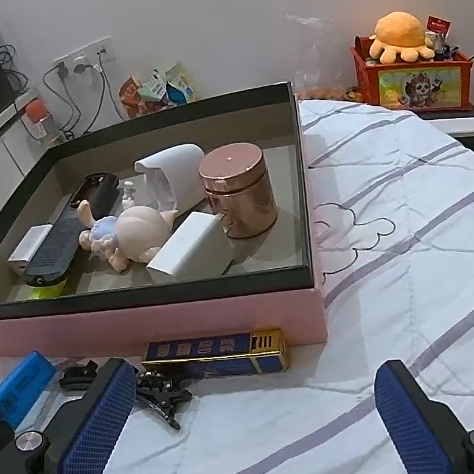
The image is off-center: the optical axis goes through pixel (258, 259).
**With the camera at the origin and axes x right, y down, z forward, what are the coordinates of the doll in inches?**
(-3.3, -1.0, 9.8)

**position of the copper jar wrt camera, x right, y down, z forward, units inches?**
(-0.3, -1.9, 9.5)

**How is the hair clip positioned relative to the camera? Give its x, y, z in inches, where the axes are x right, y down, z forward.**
(-2.1, 2.7, 7.7)

